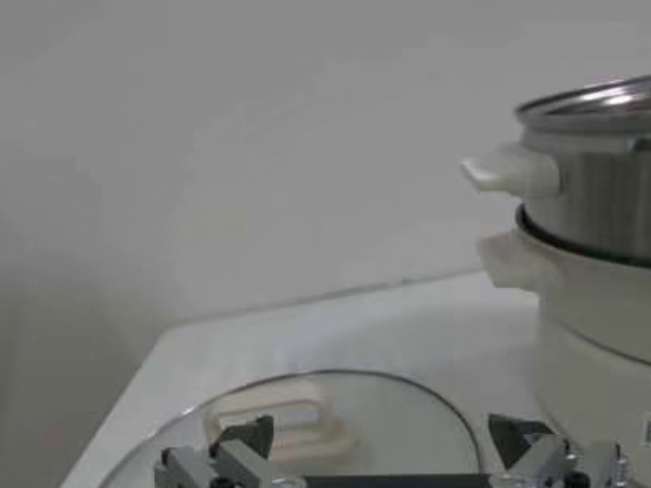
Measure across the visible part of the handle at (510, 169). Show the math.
True size ≈ 5.7 cm
Edge pixels: (463, 169), (559, 169)
Size in pixels = 559 − 463 = 96 px
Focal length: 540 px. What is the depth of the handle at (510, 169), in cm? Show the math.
Depth = focal length × true size ÷ size in pixels = 540 × 5.7 ÷ 96 = 32.1 cm
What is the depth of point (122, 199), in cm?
63.9
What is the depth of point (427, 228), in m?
0.68
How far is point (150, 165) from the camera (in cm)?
62.8
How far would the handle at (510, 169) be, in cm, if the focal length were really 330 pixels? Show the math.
Depth = focal length × true size ÷ size in pixels = 330 × 5.7 ÷ 96 = 19.6 cm
